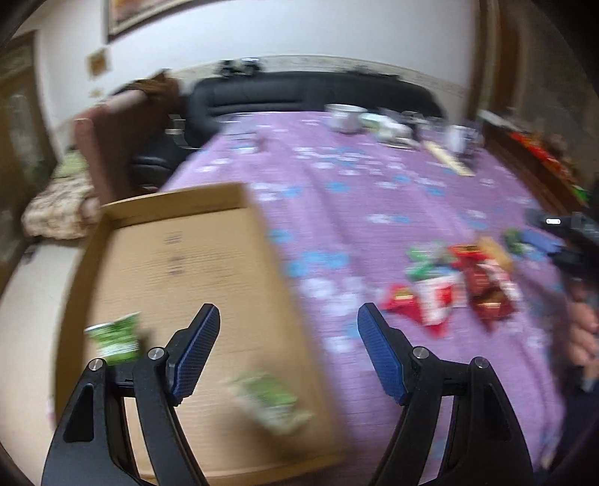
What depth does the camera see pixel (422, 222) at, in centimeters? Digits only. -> 28.1
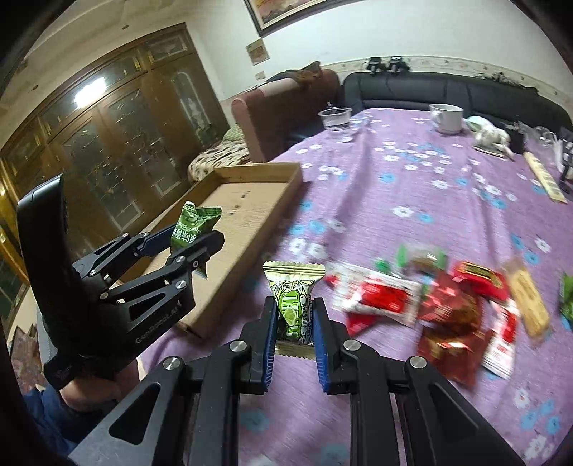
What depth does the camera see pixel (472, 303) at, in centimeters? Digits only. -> 12.5
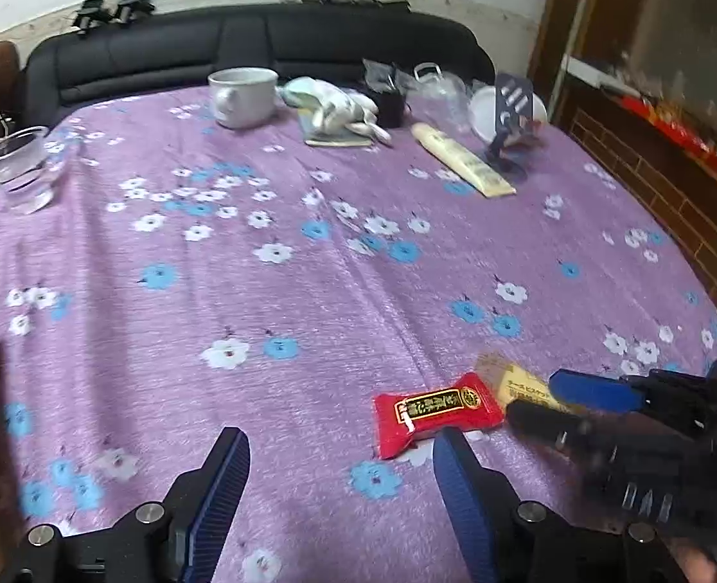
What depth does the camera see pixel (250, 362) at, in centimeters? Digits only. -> 21.9
